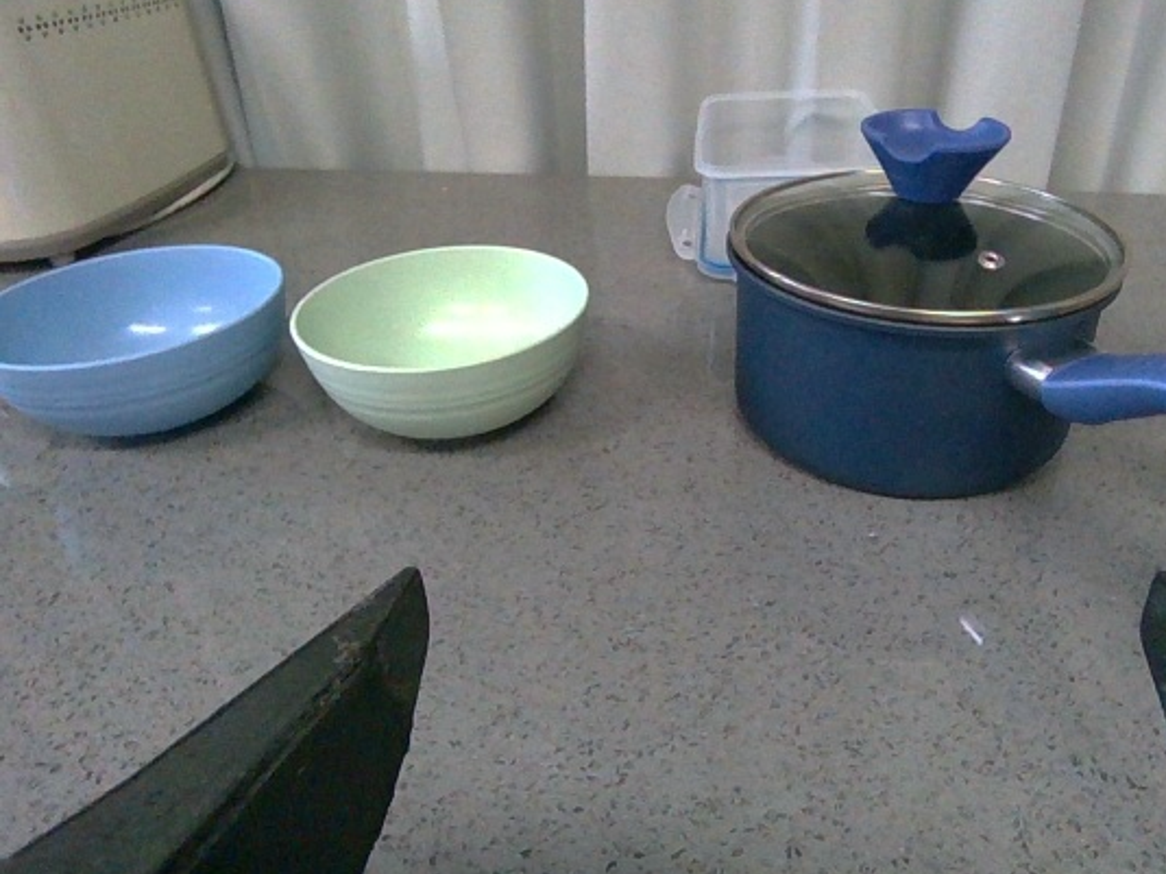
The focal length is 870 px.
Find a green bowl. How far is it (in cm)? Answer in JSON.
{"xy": [443, 343], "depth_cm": 45.1}
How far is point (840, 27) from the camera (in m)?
0.671
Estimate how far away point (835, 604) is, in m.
0.308
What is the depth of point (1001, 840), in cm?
23.2
